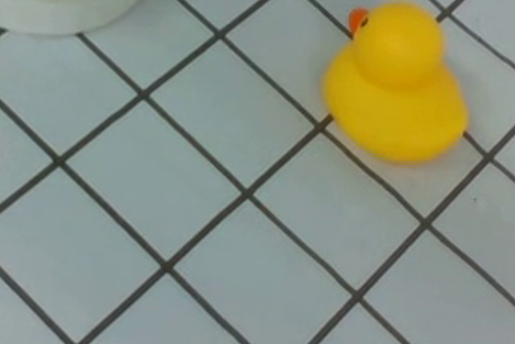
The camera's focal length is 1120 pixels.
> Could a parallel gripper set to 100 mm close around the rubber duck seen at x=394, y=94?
yes
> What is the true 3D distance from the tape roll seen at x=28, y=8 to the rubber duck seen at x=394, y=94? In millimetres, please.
122 mm
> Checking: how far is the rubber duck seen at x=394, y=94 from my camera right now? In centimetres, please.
Roughly 37 cm from the viewpoint.
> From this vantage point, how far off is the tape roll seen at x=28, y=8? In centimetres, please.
Depth: 37 cm.
